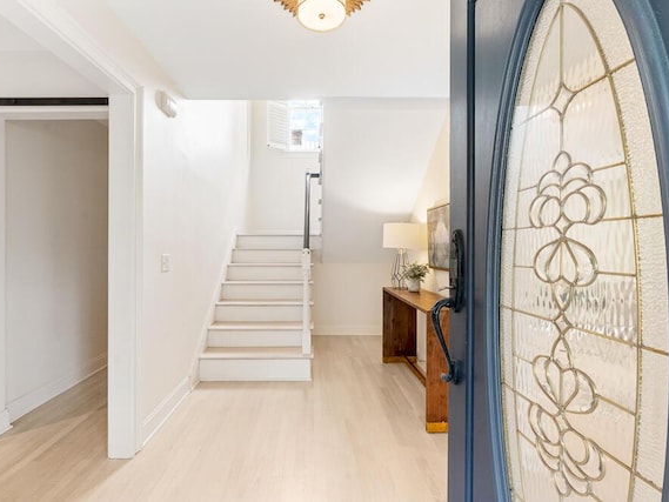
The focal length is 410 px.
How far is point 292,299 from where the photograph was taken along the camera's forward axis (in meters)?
4.43

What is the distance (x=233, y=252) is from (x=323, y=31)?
3656 mm

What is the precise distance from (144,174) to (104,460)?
159 centimetres

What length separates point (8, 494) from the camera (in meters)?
1.89

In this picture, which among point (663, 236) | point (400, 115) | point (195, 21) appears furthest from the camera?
point (400, 115)

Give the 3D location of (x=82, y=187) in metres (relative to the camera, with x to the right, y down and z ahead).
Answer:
(-2.19, -0.55, 3.52)

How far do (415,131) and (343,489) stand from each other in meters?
3.15

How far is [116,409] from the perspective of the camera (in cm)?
224

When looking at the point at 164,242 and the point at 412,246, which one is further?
the point at 412,246

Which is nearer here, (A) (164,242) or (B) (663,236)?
(B) (663,236)

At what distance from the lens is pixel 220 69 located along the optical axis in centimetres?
269

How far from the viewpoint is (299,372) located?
11.6 ft

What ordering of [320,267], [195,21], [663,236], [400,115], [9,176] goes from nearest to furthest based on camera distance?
[663,236]
[195,21]
[9,176]
[400,115]
[320,267]

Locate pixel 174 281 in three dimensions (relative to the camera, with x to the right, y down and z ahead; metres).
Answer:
(-1.14, 0.22, 2.91)

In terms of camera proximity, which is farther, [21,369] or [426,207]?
[426,207]

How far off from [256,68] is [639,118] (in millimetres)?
2620

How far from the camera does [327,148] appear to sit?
13.6 ft

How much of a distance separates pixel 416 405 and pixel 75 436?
226cm

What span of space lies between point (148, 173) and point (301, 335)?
2.06m

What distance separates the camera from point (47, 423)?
2.65 meters

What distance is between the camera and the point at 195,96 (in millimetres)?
3182

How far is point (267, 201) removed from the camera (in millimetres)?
6337

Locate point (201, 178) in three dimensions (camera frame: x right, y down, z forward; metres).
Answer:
(-1.18, -0.65, 3.64)
